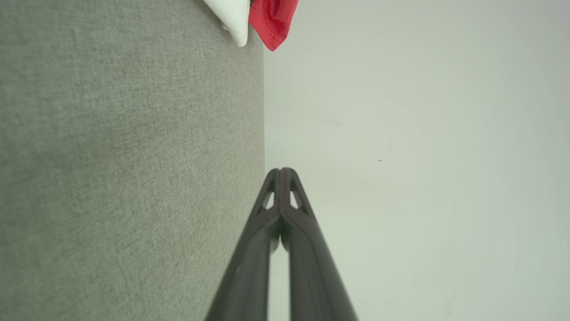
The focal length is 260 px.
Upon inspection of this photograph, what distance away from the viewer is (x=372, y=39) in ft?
1.452

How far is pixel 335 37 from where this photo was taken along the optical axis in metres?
0.449

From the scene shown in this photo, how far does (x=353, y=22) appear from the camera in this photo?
43.6cm

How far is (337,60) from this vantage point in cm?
46.3
